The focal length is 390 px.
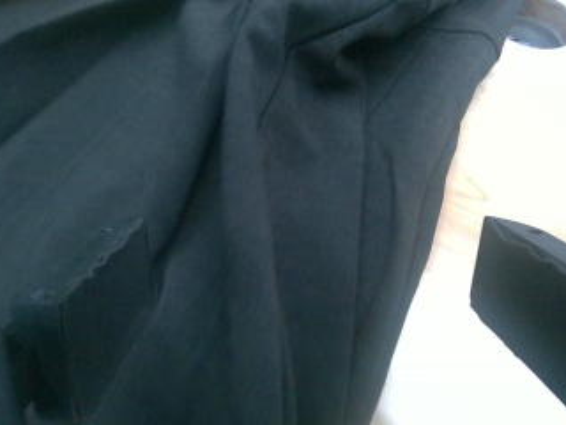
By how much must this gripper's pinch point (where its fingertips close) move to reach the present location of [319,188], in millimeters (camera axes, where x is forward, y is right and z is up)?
(74, 10, 18)

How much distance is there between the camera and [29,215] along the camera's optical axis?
0.181 m

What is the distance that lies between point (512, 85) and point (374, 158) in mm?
92

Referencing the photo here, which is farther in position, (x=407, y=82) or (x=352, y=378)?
(x=407, y=82)

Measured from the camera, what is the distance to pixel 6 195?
0.615 ft

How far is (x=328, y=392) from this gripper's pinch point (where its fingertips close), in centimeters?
6.4

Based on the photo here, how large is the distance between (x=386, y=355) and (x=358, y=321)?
1.8 centimetres

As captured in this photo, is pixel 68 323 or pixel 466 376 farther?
pixel 466 376

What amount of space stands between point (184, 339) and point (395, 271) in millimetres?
91

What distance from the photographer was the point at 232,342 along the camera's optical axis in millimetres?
149

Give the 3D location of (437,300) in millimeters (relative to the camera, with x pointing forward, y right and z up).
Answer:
(162, 65, -37)

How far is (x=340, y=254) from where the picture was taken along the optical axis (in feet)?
0.558

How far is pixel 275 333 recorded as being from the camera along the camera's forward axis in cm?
15.0

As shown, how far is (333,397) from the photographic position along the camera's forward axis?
5.36 inches

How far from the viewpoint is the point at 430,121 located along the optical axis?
19.7 centimetres

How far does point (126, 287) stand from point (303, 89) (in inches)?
6.45

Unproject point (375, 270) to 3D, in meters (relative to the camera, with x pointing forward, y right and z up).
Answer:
(0.167, 0.040, -0.025)

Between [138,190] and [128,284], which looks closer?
[128,284]

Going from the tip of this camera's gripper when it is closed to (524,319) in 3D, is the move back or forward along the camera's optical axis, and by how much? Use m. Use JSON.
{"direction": "back", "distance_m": 0.034}

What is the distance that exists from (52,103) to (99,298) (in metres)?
0.194

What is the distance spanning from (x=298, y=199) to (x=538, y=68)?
0.158 meters

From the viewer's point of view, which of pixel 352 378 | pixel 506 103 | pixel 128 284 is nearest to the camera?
pixel 128 284

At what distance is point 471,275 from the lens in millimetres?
166

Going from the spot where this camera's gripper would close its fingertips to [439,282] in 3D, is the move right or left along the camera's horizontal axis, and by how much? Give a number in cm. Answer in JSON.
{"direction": "right", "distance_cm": 6.0}

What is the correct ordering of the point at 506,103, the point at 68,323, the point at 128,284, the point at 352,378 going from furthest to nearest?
the point at 506,103, the point at 352,378, the point at 128,284, the point at 68,323

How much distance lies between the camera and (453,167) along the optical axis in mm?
189

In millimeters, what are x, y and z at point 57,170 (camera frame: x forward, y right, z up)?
(194, -116, 21)
